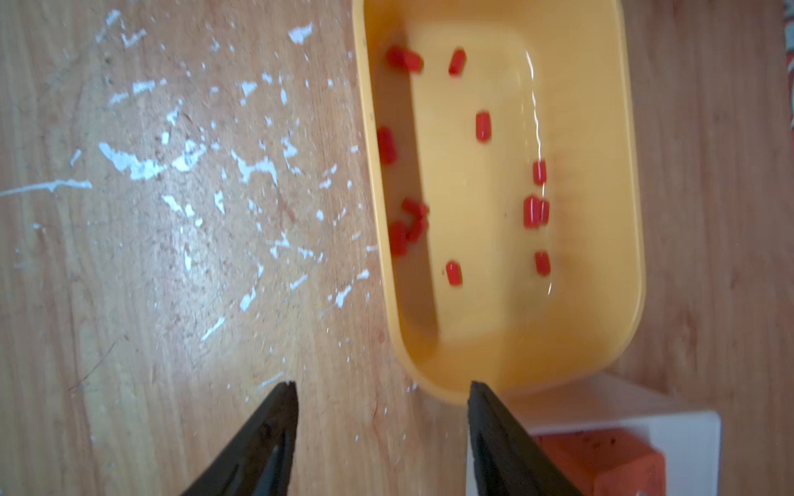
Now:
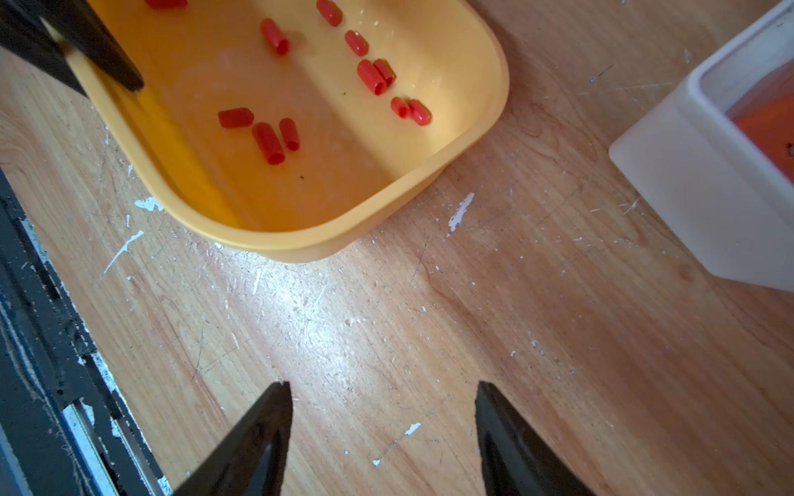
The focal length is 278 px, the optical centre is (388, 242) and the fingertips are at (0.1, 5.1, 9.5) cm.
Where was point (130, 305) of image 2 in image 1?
[18, 260]
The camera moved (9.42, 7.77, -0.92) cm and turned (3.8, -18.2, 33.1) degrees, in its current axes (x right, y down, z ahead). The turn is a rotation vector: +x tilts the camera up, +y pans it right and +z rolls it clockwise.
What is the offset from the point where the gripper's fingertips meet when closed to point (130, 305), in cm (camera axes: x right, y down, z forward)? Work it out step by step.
Match in image 1: (18, 260)
Lens distortion: small
With the camera's turn undone = (18, 260) rotated by (-3.8, 18.2, -33.1) degrees = (238, 402)
Shift in x = 238 − 130 = 108 px
Pixels from centre = 238 − 388 = -150 px
Depth = (focal length × move right − pixels from centre × move ahead) / shift = (278 × 9.42 − (-150) × (-0.92)) / 108 = (2618.76 − 138) / 108 = 2480.76 / 108 = 23.0 cm
Right of the camera ≈ -21.4 cm
Down from the camera ≈ 4.9 cm
Offset = (right, down, depth) − fingertips = (-21.4, 4.9, 23.0) − (0.1, 5.1, 9.5) = (-21.5, -0.2, 13.5) cm
If I closed now, would that point be between the fingertips? no
